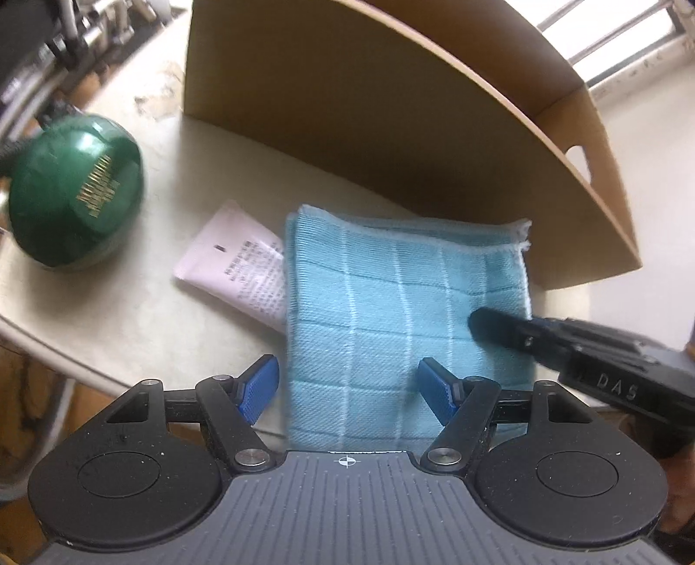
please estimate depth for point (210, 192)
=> Around 19.1 cm.
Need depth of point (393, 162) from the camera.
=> Around 19.1 cm.
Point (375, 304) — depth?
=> Around 16.7 cm.
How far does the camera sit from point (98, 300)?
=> Around 14.7 cm.
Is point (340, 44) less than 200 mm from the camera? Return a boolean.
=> True
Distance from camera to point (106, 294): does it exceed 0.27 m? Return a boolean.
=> False
